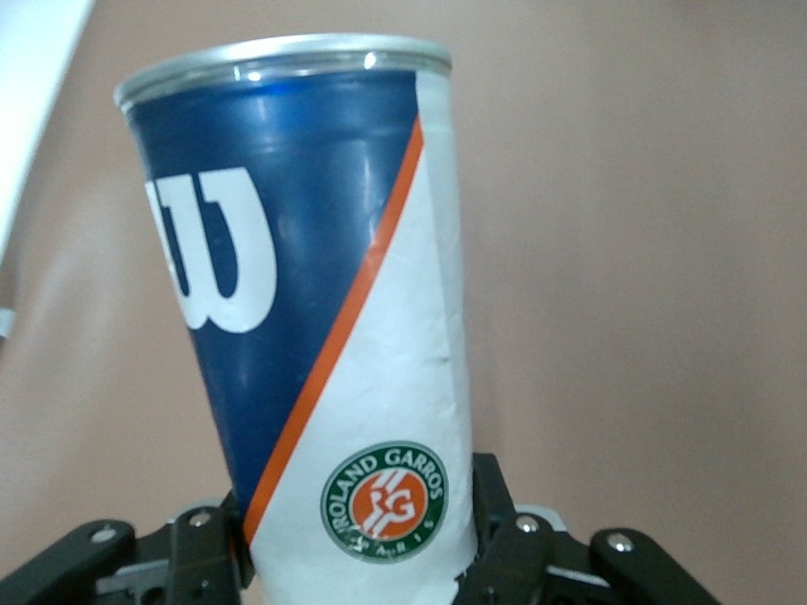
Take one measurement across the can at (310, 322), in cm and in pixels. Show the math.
Real size ≈ 6.2 cm
Edges: (189, 330), (462, 314)
Apparent size = sqrt((462 - 189)^2 + (330 - 314)^2) = 273 px
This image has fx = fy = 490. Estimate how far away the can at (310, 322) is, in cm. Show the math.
Depth = focal length * real size / apparent size = 490 * 6.2 / 273 = 11.1 cm
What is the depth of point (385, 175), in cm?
9.9
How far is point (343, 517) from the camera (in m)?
0.114
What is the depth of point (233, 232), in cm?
9.7
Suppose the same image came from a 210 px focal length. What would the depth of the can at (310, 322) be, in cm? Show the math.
Depth = focal length * real size / apparent size = 210 * 6.2 / 273 = 4.8 cm
